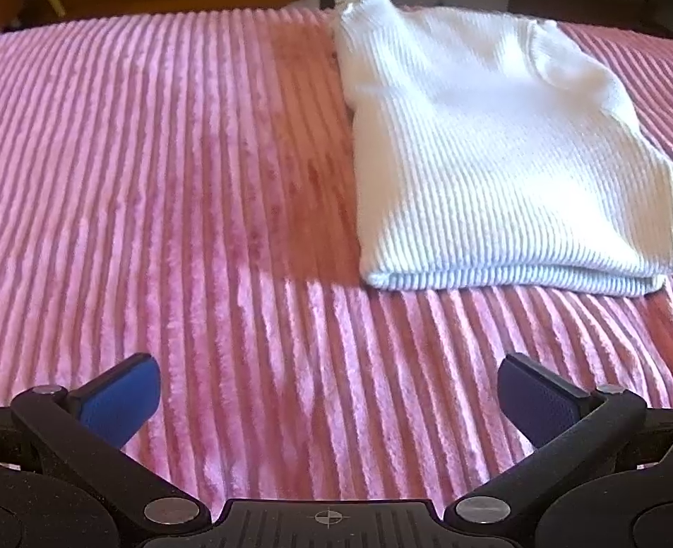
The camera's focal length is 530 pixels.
Not the pixel distance, the real one: how far is the point at <585, 224> from the point at <301, 384>?
Answer:
They're about 17.1 centimeters apart.
Give the pixel coordinates of a white ribbed knit sweater.
Answer:
<502, 159>
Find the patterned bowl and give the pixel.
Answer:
The camera can't see the patterned bowl from here.
If you stretched a string from the point at <656, 154> straight to the point at <287, 221>, how long would it be?
Answer:
Best guess: 23.1 centimeters.
How far off is the pink ribbed bedspread at <78, 201> from whoever took this picture?
Answer:
31.7 centimeters from the camera.
